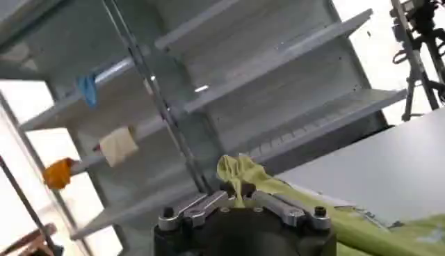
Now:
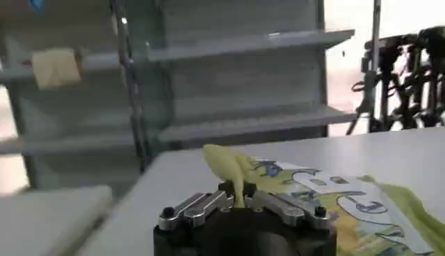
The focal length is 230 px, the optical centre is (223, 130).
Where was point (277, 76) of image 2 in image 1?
[308, 79]
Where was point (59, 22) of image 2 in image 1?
[109, 106]
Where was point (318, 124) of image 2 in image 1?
[370, 112]
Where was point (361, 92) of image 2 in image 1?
[406, 61]
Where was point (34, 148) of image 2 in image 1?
[120, 217]
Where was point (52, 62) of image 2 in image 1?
[114, 141]
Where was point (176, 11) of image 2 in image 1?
[196, 59]
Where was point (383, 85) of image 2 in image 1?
[429, 45]
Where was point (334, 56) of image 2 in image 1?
[360, 37]
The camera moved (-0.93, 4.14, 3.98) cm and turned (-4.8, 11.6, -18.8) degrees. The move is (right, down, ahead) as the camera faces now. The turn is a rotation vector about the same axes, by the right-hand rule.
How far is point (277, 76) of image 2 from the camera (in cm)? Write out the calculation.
Match in image 1: (308, 79)
Lens distortion: small
Corrected for the turn = (308, 79) rotated by (4.8, -11.6, 18.8) degrees = (274, 84)
Parallax in y = 84 - 76 = 8 px, too small to triangulate
Depth: about 134.0 cm
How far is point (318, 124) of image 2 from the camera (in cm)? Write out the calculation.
Match in image 1: (370, 112)
Lens distortion: small
Corrected for the turn = (370, 112) rotated by (4.8, -11.6, 18.8) degrees = (313, 132)
Parallax in y = 132 - 124 = 8 px, too small to triangulate
Depth: about 103.2 cm
